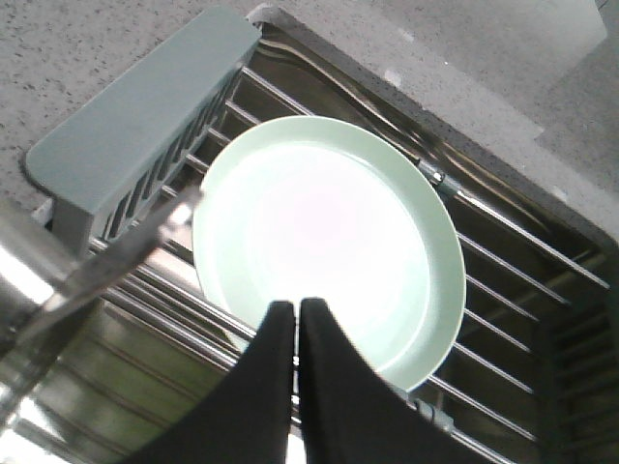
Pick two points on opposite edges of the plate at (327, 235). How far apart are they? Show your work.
True size ≈ 18.3 cm
Endpoints: (202, 184), (463, 292)
Size in pixels = √((463 - 202)² + (292 - 184)²) = 282 px
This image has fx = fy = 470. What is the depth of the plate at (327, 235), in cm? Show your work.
Distance = focal length · true size / size in pixels = 470 · 18.3 / 282 = 30.5 cm
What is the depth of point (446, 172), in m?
0.398
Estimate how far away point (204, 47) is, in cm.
28.5
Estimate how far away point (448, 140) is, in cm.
38.5
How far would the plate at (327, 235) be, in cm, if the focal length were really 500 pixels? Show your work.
Distance = focal length · true size / size in pixels = 500 · 18.3 / 282 = 32.4 cm
